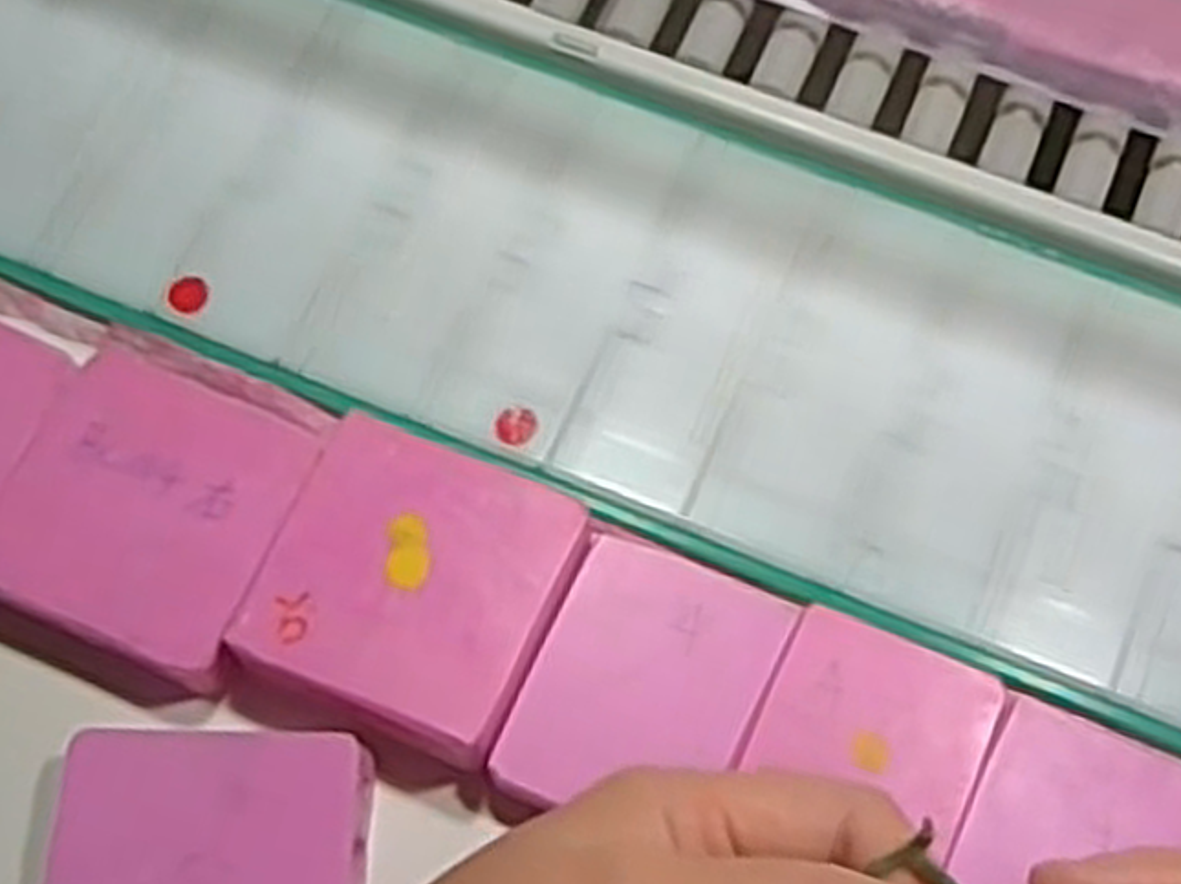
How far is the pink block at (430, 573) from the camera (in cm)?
35.0
